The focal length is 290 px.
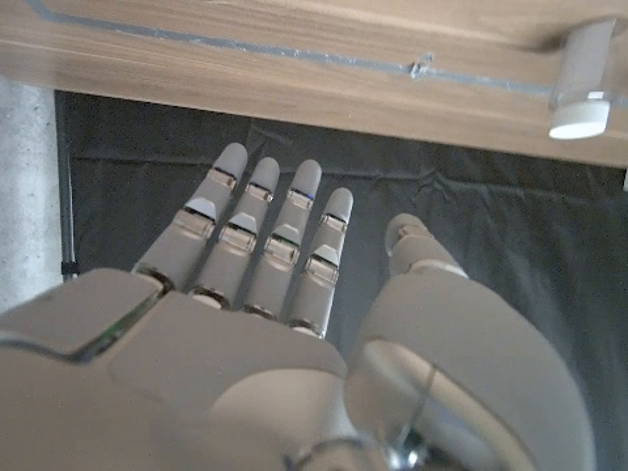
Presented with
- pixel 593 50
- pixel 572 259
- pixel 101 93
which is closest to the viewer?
pixel 593 50

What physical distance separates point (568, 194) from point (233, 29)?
2.575 ft

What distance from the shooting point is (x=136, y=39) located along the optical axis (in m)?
0.333

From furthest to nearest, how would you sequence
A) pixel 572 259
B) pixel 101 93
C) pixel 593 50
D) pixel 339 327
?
pixel 572 259 → pixel 339 327 → pixel 101 93 → pixel 593 50

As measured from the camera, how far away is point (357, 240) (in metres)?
0.652

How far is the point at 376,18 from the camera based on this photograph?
276 mm

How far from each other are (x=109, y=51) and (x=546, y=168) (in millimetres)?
855

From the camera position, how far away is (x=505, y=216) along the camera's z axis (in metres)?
0.695

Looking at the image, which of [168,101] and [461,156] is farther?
[461,156]

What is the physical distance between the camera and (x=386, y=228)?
0.658 metres

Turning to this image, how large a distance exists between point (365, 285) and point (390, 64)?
42.5cm

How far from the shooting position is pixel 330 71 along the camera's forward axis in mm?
378

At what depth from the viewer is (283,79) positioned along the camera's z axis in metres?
0.408

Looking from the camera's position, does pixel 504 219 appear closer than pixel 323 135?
No

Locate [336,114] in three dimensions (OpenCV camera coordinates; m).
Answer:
(0.039, -0.199, 0.532)

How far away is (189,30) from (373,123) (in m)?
0.356

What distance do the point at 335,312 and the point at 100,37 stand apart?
0.585 metres

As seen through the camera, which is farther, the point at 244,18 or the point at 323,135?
the point at 323,135

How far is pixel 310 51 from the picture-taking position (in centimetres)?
33.5

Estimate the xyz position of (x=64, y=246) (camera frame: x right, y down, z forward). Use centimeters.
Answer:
(-52.5, 2.2, 57.0)

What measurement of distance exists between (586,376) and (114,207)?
3.796 ft

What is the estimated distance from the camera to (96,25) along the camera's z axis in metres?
0.309

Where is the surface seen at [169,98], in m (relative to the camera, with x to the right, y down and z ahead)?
(-0.265, -0.231, 0.519)
